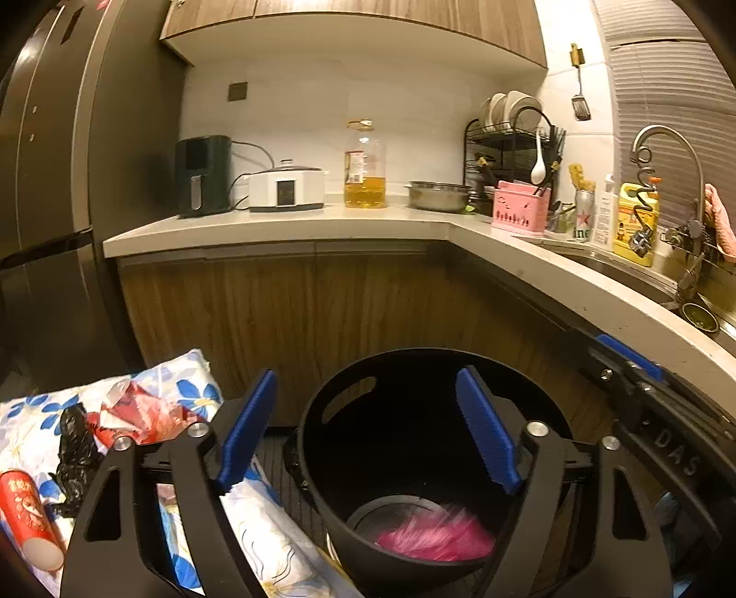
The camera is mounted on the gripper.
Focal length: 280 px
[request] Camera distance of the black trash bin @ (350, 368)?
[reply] 265 mm
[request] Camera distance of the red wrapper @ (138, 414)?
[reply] 174 mm
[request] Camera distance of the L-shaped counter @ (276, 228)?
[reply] 639 mm
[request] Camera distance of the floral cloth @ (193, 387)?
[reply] 323 mm
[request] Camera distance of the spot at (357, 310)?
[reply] 771 mm
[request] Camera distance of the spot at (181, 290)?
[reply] 660 mm
